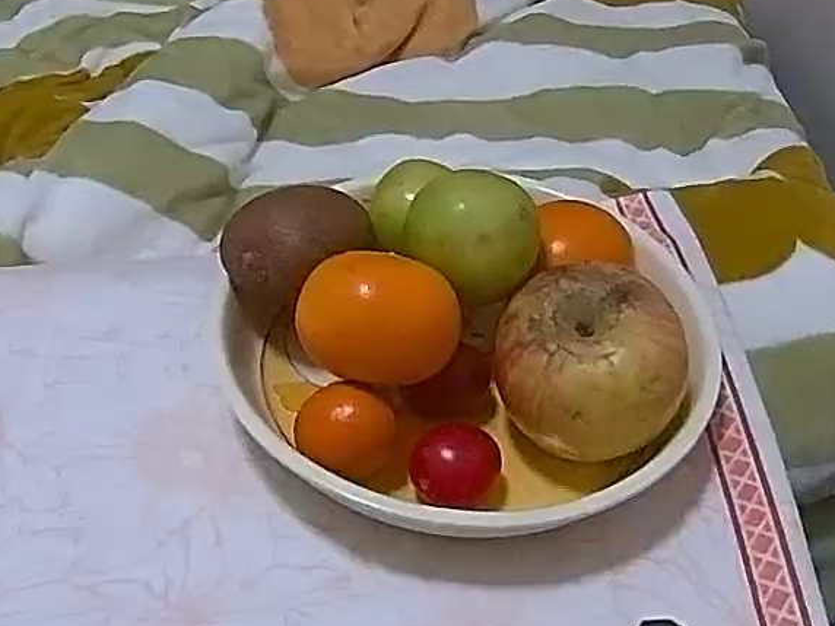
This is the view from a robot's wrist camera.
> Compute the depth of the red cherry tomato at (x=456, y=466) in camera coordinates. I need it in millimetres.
372 mm.
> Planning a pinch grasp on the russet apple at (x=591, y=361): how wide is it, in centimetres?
7.1 cm.
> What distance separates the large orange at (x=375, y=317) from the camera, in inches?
14.7 in.
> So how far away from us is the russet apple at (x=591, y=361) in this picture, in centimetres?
36.0 cm.
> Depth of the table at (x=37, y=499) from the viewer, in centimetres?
40.5 cm.
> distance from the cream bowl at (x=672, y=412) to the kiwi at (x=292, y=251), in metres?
0.152 m.
